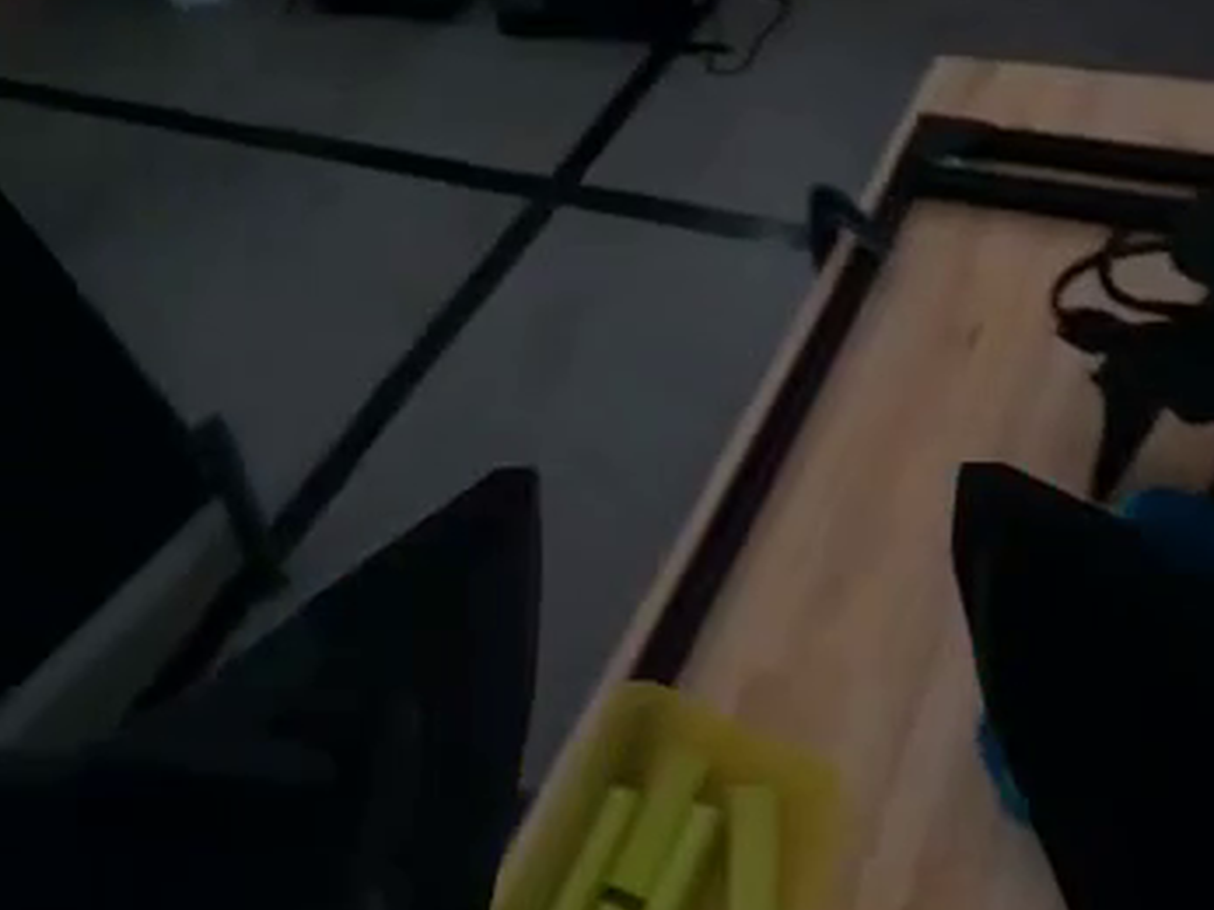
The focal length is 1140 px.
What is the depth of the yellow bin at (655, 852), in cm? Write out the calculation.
Physical size ≈ 14.9 cm
Edge pixels: (544, 810), (837, 810)
Size in the image = 837 - 544 = 293 px
Depth = focal length · physical size / size in the image = 1140 · 14.9 / 293 = 58.0 cm
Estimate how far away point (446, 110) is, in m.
2.714
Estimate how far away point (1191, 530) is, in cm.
58.3
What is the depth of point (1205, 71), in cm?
222.9
